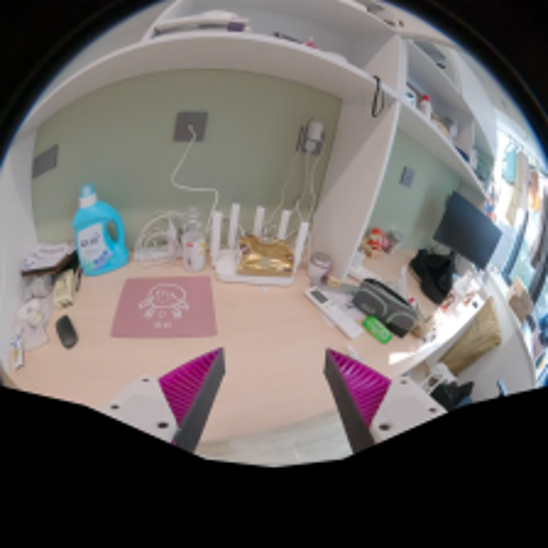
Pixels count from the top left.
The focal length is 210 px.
checking depth order, the pink mouse mat at 167,307 or pixel 157,255 nearer the camera?

the pink mouse mat at 167,307

What depth would a depth sensor at the camera report for pixel 103,316?

approx. 392mm

closer one? the bench at 258,368 / pixel 204,148

the bench at 258,368

Report the depth value at pixel 292,444.

approx. 846mm

In this picture, how far from the camera is pixel 355,353?

approx. 457mm

i need the depth for pixel 422,226

approx. 1052mm

Along the viewing direction, how far away is pixel 417,155?

approx. 729mm

